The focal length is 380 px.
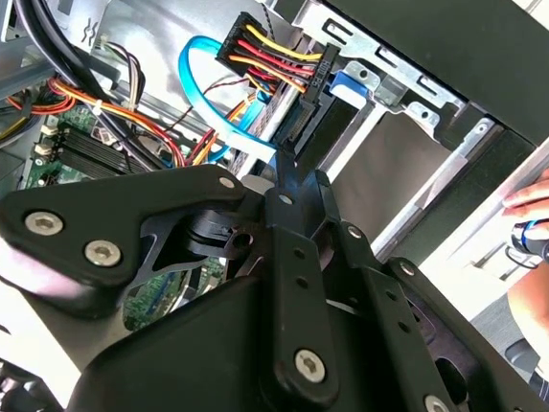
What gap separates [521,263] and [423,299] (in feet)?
1.29

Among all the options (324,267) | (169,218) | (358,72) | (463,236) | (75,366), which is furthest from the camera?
(463,236)

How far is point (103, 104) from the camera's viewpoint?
22.9 centimetres

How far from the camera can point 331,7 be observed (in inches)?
5.65

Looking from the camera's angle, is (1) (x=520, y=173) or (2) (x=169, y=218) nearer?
(2) (x=169, y=218)

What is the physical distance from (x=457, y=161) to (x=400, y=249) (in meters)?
0.05

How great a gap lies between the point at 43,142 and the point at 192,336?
0.31m

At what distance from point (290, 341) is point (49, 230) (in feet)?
0.16

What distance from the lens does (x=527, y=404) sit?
84mm

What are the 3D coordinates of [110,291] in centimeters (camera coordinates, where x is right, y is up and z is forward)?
(-2.9, -1.5, 6.7)

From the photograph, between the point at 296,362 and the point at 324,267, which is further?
the point at 324,267

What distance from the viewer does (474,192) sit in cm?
18.0

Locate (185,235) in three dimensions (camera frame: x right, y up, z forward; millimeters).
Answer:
(-25, -8, 108)

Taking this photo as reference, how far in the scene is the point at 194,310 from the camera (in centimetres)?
7.3

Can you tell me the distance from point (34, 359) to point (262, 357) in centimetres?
4.3

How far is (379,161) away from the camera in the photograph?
0.29 m

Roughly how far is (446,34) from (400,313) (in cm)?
11.2

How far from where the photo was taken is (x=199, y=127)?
344 millimetres

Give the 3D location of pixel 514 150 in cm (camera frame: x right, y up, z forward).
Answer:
(10.7, 2.5, 16.9)

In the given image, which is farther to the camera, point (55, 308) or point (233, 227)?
point (233, 227)

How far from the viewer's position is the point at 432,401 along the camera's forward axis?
0.07m

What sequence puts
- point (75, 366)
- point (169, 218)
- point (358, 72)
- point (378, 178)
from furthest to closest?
1. point (378, 178)
2. point (358, 72)
3. point (169, 218)
4. point (75, 366)

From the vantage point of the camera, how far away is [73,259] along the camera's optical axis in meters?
0.07
